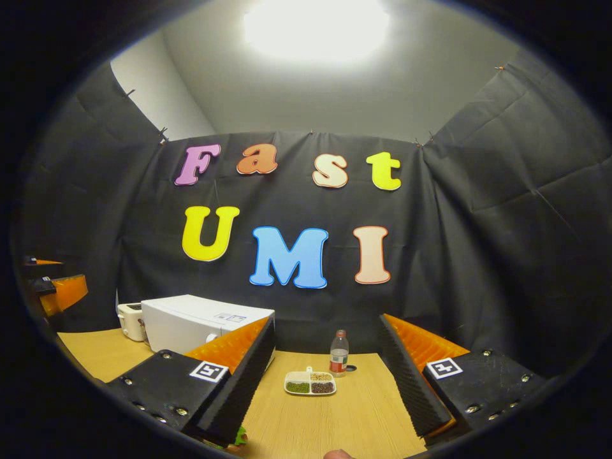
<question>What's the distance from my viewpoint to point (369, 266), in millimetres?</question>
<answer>About 868 mm.</answer>
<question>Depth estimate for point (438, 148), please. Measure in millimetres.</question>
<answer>About 876 mm.</answer>
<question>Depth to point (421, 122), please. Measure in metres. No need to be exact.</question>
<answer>About 1.80 m.</answer>
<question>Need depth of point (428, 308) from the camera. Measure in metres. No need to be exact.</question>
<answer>About 0.74 m.</answer>
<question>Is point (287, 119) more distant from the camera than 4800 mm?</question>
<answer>Nope.</answer>
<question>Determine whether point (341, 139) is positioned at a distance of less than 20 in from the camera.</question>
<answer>Nope.</answer>
